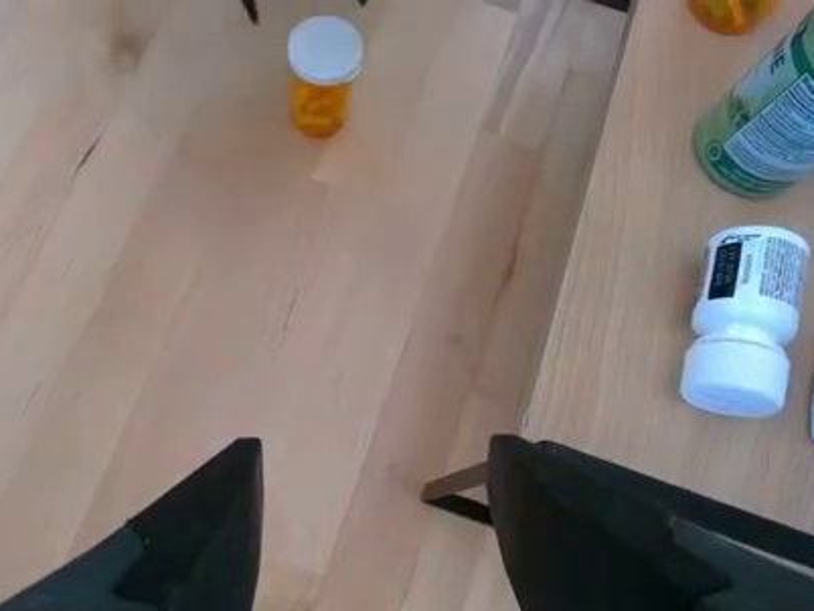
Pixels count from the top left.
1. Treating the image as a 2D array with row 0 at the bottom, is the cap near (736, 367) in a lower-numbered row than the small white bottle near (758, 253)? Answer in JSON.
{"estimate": "yes"}
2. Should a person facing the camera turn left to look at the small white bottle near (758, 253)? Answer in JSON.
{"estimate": "yes"}
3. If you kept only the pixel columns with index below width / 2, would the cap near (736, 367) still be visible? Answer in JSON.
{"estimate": "no"}
